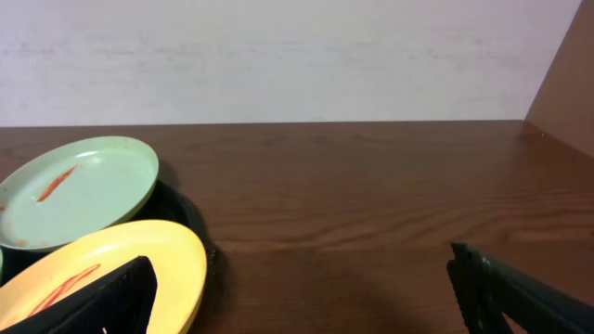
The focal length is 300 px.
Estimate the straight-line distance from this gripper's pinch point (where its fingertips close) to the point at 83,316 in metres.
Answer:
0.06

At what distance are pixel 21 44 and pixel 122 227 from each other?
0.45 meters

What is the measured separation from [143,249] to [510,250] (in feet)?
1.32

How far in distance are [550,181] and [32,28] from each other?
2.905 ft

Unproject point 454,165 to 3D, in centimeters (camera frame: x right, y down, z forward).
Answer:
(27.5, 0.0, 51.4)

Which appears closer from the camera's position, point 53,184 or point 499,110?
point 53,184

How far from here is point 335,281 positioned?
30.4 cm

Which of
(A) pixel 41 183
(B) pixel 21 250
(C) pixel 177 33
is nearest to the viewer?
(B) pixel 21 250

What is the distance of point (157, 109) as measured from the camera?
0.59m

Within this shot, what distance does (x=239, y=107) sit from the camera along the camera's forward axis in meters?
0.60

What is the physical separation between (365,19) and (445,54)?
0.598 feet

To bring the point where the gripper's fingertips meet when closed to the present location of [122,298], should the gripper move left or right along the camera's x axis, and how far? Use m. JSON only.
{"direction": "left", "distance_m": 0.045}

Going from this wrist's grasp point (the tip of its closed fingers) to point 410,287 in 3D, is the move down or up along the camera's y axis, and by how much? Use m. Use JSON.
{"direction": "down", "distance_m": 0.087}

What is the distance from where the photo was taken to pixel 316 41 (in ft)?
1.80

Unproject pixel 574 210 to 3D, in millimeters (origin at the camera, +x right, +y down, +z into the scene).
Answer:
(389, 61, 413)

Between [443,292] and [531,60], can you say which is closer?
[443,292]

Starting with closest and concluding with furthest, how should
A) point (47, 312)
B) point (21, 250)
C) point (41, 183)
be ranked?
point (47, 312)
point (21, 250)
point (41, 183)

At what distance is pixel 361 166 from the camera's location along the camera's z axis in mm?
508

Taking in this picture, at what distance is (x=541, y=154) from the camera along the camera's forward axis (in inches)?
21.98

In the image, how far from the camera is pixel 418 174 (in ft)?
1.60

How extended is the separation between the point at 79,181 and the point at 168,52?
0.876 feet

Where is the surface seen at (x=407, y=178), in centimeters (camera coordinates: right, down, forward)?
(18.0, 2.0, 47.7)

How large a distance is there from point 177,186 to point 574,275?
0.49 meters

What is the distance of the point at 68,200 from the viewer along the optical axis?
0.38m

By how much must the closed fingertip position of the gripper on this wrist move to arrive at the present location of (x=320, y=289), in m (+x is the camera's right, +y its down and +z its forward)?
(0.026, 0.087, 0.200)

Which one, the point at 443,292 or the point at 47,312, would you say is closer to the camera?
the point at 47,312

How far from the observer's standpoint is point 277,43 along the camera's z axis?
541mm
